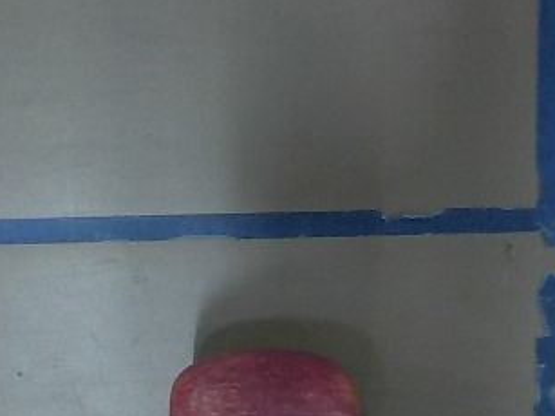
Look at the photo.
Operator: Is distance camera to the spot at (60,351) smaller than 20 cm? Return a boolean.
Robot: false
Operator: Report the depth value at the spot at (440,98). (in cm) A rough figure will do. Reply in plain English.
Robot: Estimated at 32 cm.
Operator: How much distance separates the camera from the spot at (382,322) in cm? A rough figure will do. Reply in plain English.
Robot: That's 33 cm.
